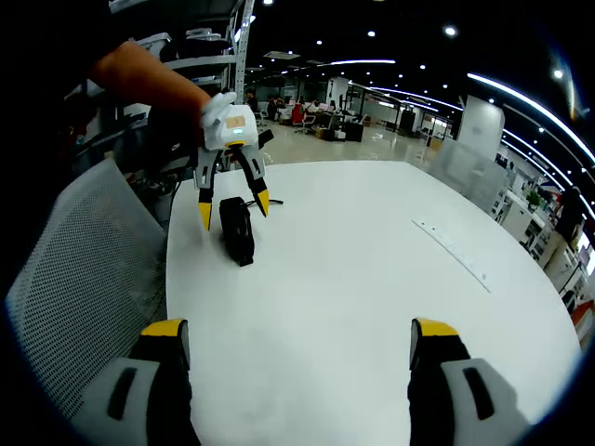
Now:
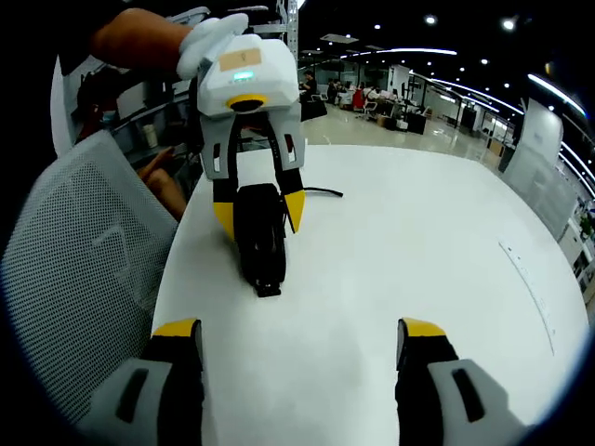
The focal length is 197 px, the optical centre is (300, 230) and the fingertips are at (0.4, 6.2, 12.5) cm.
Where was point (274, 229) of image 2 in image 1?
[246, 218]
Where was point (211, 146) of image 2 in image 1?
[202, 168]
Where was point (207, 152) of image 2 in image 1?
[199, 172]
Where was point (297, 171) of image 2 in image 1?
[262, 178]
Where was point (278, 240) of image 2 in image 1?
[249, 227]
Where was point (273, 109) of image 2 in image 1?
[246, 145]
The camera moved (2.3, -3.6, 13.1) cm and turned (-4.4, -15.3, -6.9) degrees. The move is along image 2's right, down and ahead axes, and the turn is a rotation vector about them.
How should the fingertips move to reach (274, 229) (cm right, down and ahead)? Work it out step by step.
In image 1: (246, 218)
Lens distortion: too large to triangulate
Depth ≈ 17.2 cm
Right of the camera = (x - centre x) * depth / focal length = (274 - 300) * 17.2 / 197 = -2.3 cm
Down from the camera = (y - centre y) * depth / focal length = (229 - 230) * 17.2 / 197 = -0.1 cm
Offset = (right, down, depth) - fingertips = (-2.3, -0.1, 17.2) - (0.4, 6.2, 12.5) = (-2.7, -6.3, 4.7) cm
Between the fingers? no
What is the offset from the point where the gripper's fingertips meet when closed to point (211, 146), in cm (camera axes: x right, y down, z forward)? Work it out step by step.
In image 1: (202, 168)
Lens distortion: large, but it has little effect on this depth
With the camera's turn undone = (202, 168) rotated by (4.4, 15.3, 6.9) degrees = (268, 149)
Parallax in x = 268 - 211 = 57 px
Pixels from centre = 268 - 300 = -32 px
Depth = (focal length * move right - pixels from centre * move ahead) / parallax = (197 * 2.3 - (-32) * 13.1) / 57 = (453.1 - (-419.2)) / 57 = 872.3 / 57 = 15.3 cm
Right of the camera ≈ -8.0 cm
Down from the camera ≈ -7.6 cm
Offset = (right, down, depth) - fingertips = (-8.0, -7.6, 15.3) - (0.4, 6.2, 12.5) = (-8.4, -13.8, 2.8) cm
Between the fingers? no
